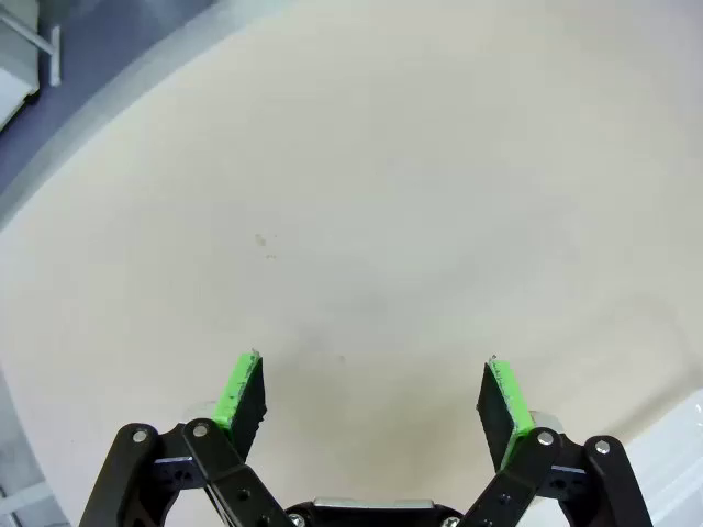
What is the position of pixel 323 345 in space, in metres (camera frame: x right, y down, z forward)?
(-0.017, 0.046, 0.240)

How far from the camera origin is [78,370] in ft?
0.877

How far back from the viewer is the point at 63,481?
262 mm

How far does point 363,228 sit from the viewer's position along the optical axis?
245 millimetres

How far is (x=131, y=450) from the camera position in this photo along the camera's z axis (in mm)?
83

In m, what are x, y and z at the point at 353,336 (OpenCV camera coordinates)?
(0.001, 0.040, 0.239)

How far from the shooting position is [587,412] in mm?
211

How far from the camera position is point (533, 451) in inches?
3.46

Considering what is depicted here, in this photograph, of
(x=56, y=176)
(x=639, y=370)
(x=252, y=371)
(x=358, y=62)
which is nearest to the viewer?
(x=252, y=371)

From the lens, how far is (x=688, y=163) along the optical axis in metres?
0.214

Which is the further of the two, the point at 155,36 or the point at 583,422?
the point at 155,36

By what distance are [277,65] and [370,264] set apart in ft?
0.541

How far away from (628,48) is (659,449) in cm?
30.5

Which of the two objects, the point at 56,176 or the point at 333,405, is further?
the point at 56,176

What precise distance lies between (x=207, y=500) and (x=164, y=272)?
0.549 ft

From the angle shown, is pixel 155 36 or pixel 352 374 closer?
pixel 352 374

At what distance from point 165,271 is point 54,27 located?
7.198 feet

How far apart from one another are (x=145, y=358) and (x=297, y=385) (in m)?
0.117

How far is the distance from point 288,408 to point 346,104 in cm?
20.4

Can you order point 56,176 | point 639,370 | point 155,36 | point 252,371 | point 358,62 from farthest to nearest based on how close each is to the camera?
point 155,36
point 56,176
point 358,62
point 639,370
point 252,371

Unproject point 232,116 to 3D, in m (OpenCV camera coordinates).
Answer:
(-0.087, -0.111, 0.267)

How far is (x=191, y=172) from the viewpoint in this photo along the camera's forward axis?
0.877 feet

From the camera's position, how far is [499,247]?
23.1 cm
